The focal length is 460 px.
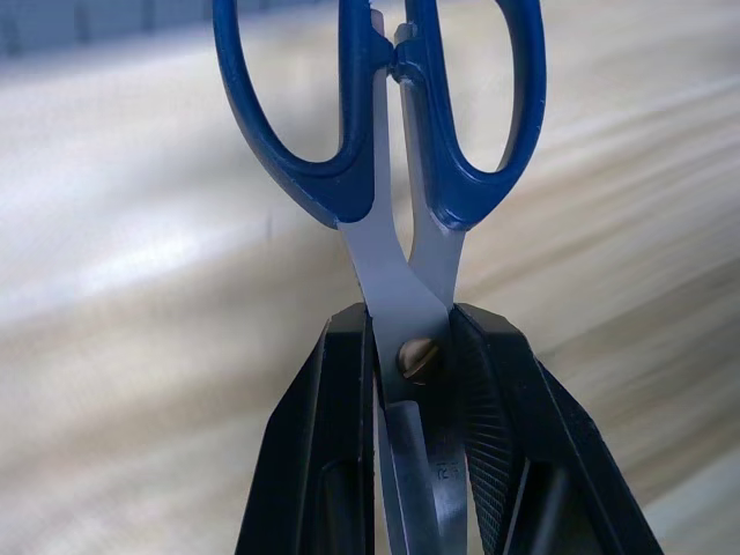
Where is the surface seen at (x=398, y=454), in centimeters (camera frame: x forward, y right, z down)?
(8.9, 0.5, 3.4)

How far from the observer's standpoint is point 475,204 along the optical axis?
0.10 metres

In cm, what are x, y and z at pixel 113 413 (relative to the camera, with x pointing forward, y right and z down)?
(13.8, -7.9, 4.1)

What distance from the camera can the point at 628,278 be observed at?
180 mm

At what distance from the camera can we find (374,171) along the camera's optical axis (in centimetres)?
9.3

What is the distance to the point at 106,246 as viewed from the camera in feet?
0.52

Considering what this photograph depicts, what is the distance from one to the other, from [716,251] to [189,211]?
0.21 m

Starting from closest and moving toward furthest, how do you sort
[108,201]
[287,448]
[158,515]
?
[287,448], [158,515], [108,201]

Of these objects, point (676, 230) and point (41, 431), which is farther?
point (676, 230)

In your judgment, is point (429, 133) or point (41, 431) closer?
point (429, 133)

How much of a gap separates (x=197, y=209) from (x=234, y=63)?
0.09 meters

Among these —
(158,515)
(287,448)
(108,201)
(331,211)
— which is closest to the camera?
(287,448)

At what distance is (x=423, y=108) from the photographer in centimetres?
9.7

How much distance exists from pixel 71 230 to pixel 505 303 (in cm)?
15.8

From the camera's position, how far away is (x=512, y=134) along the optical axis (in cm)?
10.8

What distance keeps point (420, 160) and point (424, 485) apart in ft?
0.22

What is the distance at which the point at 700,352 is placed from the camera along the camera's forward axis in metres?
0.17

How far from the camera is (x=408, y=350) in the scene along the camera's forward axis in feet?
0.30

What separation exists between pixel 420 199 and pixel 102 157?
0.450ft

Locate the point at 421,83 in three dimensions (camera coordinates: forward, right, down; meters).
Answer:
(0.097, 0.011, -0.042)

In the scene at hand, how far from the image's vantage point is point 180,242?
6.38 inches

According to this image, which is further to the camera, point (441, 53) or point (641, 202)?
point (641, 202)

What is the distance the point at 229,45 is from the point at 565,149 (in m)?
0.16
